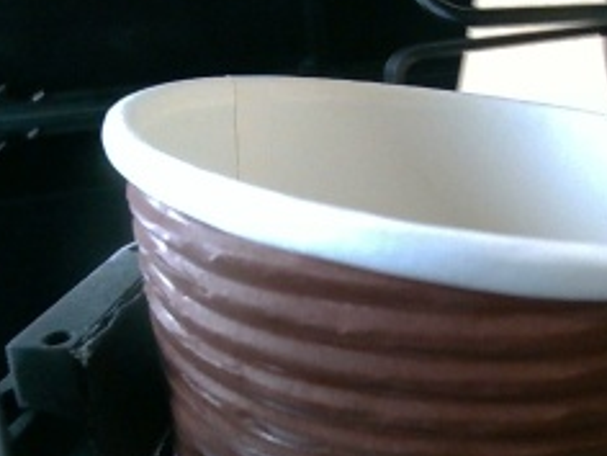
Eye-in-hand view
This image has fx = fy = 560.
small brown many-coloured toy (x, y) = not in frame
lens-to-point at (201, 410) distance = 0.06 m
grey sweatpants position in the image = not visible
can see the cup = yes
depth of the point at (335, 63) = 1.41 m
